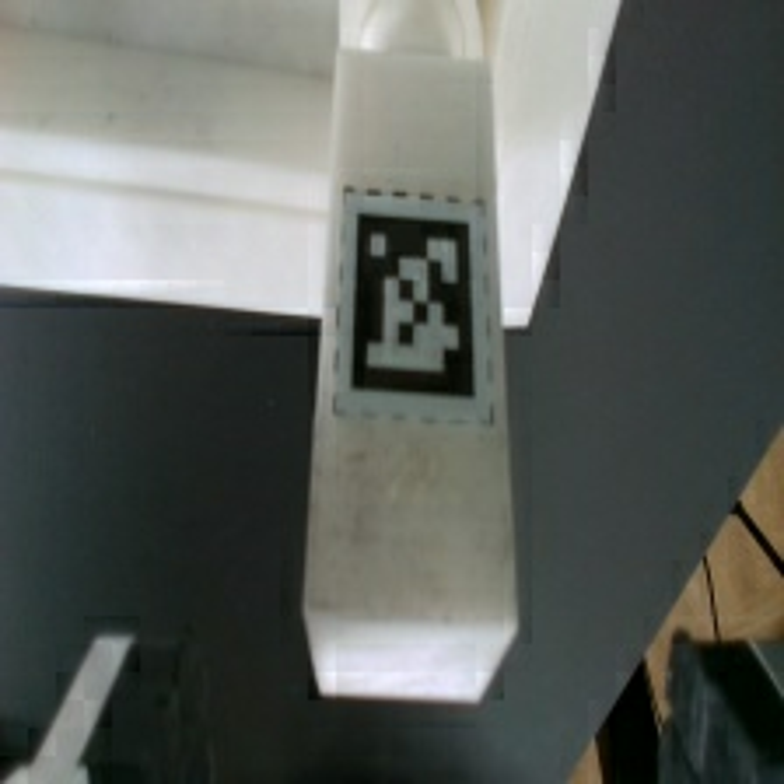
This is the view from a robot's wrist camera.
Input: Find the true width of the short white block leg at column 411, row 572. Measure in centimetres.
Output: Roughly 2.9 cm
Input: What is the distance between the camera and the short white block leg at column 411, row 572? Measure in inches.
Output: Roughly 3.1 in
